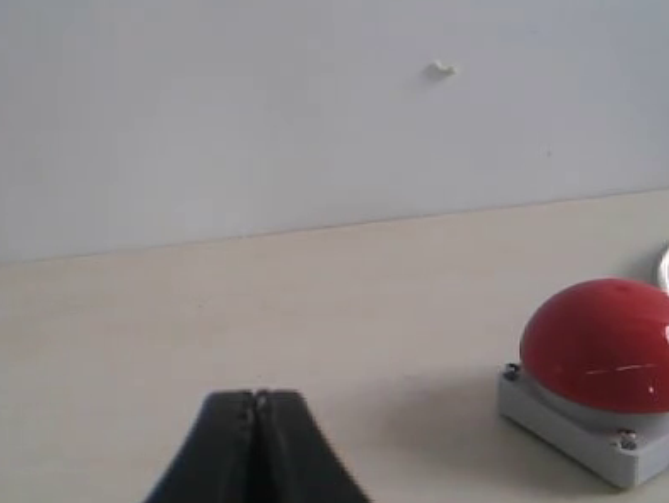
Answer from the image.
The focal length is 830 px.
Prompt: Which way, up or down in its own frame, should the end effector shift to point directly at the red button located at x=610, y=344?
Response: Go down.

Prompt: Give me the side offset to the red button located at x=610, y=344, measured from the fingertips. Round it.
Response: 17cm to the right, more or less.

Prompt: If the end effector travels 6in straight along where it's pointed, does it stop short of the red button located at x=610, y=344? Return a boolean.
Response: true

